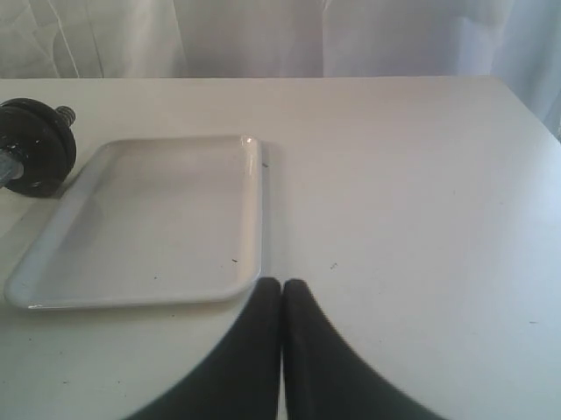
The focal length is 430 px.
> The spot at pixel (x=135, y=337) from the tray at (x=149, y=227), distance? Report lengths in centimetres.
13.0 centimetres.
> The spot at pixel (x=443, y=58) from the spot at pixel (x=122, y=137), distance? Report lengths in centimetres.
55.5 centimetres.
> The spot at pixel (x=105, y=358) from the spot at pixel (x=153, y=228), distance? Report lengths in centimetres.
14.3 centimetres.
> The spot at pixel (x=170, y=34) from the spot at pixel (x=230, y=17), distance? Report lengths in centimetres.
11.9 centimetres.
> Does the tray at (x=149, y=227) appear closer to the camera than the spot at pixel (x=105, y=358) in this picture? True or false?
False.
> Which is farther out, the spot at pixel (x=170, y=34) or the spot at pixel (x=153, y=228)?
The spot at pixel (x=170, y=34).
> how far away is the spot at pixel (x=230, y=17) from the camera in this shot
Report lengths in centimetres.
76.3 centimetres.
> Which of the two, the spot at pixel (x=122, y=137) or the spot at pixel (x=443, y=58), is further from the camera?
The spot at pixel (x=443, y=58).
